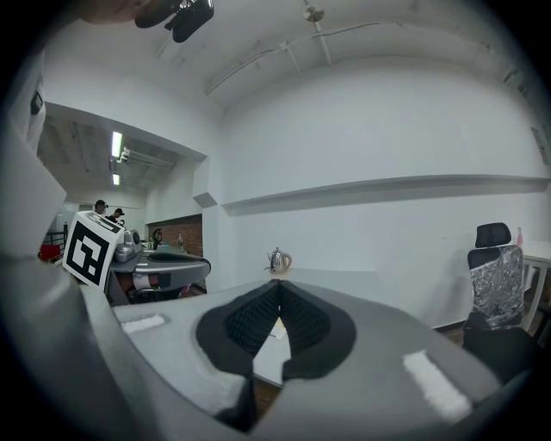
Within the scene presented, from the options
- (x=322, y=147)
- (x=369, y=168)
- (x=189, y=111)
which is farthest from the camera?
(x=189, y=111)

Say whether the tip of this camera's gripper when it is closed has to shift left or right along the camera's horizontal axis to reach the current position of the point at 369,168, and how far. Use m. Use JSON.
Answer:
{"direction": "right", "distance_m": 0.645}

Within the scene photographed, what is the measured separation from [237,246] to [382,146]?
68.18 inches

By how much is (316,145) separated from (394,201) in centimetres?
76.8

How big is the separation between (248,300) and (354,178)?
0.998m

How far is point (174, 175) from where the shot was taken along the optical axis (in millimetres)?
2532

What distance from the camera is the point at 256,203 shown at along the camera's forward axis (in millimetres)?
1413

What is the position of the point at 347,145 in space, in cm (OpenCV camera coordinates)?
(52.0, -55.6, 86.7)

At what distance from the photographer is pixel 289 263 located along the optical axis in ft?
3.518

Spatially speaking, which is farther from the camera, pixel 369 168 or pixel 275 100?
pixel 275 100

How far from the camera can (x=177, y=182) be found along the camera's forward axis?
2.364 m

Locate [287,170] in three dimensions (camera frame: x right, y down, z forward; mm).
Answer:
(72, -408, 1090)

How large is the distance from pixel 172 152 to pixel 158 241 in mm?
2474

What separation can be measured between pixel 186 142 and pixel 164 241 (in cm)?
324.3

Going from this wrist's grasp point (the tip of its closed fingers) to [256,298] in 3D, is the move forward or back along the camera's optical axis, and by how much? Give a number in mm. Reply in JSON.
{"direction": "back", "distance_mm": 26}

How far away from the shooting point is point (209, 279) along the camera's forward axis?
1509 mm

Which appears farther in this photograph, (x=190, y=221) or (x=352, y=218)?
(x=190, y=221)

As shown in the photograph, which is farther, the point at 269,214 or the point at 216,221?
the point at 216,221

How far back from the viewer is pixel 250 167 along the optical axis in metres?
1.289

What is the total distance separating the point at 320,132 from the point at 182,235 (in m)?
2.955

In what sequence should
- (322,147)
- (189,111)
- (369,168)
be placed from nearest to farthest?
(369,168), (322,147), (189,111)

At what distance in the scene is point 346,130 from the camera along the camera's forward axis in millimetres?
869

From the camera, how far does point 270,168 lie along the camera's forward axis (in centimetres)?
117.3

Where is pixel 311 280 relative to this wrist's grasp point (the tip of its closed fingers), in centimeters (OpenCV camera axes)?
(23.5, 40.3, 77.3)

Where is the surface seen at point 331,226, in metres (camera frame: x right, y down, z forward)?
(0.434, 0.072, 1.043)

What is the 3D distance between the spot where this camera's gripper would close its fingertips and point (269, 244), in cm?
123.8

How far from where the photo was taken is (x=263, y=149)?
1.233m
